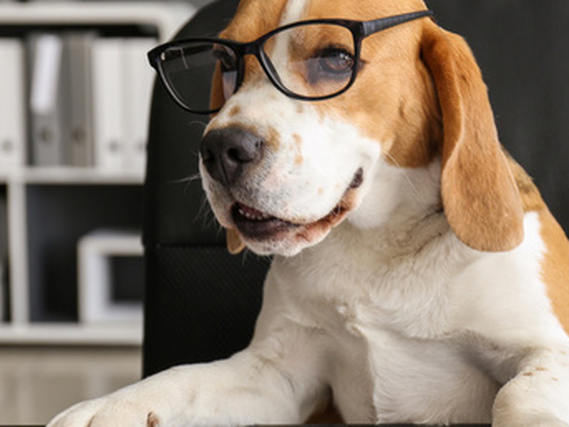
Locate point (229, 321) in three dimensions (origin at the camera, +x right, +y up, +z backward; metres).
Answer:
(-0.06, -0.12, -1.23)

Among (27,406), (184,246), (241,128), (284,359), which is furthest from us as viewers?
(27,406)

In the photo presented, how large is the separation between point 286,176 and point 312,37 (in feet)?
0.40

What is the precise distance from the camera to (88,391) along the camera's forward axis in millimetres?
2987

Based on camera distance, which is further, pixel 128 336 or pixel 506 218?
pixel 128 336

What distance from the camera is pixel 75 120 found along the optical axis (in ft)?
11.5

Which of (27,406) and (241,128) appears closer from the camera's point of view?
(241,128)

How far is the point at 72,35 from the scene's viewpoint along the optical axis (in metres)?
3.52

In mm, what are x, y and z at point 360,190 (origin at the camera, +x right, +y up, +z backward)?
(65, 20, -925)

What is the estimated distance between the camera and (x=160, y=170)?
124 centimetres

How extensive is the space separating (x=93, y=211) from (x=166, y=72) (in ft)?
9.83

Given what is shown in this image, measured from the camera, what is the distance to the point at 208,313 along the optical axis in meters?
1.24

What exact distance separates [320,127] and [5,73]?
2819 millimetres

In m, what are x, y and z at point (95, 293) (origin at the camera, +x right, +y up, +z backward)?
(-0.61, -0.26, -3.56)

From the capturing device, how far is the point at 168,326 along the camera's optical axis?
124cm

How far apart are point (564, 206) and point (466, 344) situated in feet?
1.10

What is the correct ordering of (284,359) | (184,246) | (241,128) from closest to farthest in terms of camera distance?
1. (241,128)
2. (284,359)
3. (184,246)

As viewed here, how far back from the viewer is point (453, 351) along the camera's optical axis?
37.2 inches

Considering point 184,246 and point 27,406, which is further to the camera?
point 27,406

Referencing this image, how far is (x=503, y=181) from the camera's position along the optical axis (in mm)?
912

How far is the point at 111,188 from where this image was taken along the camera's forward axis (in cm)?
392

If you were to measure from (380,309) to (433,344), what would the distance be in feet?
0.18

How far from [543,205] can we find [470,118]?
0.57ft
